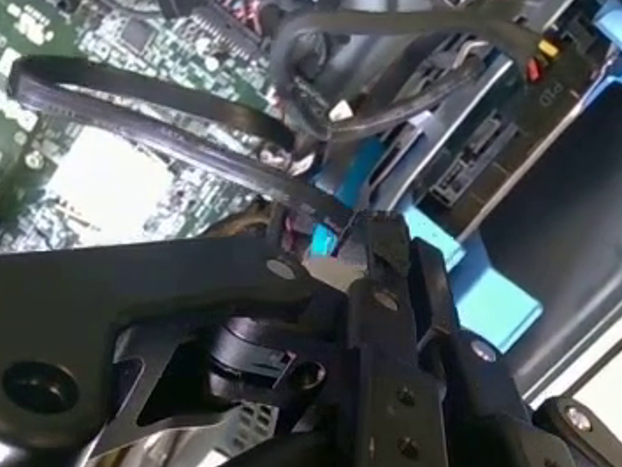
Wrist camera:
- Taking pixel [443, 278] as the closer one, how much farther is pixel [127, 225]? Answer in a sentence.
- That's about 20.1 centimeters.
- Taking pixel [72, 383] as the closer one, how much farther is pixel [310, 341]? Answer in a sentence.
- That's about 3.4 centimeters.
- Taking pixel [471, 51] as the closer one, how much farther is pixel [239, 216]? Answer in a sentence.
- That's about 7.6 centimeters.
